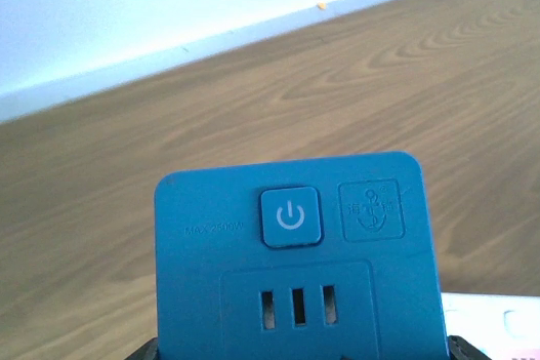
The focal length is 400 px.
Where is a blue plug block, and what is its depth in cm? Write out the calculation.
Position in the image: (301, 317)
Opposite edges: (158, 318), (439, 291)
Span in the image = √((439 - 158)² + (318 - 291)²) = 282 px
Actual span ≈ 5.7 cm
Distance from the camera = focal length · actual span / span in the image = 400 · 5.7 / 282 = 8.1 cm
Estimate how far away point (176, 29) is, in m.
0.297
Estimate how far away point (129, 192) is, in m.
0.251
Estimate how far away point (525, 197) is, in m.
0.333
